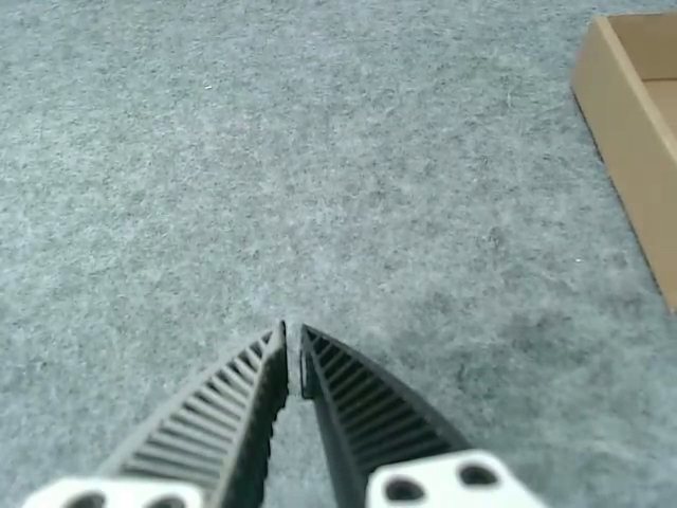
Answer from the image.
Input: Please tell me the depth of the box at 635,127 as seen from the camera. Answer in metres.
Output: Around 0.194 metres.
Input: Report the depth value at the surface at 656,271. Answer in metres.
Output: Roughly 0.191 metres.
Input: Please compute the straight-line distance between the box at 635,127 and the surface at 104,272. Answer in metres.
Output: 0.225 metres or so.
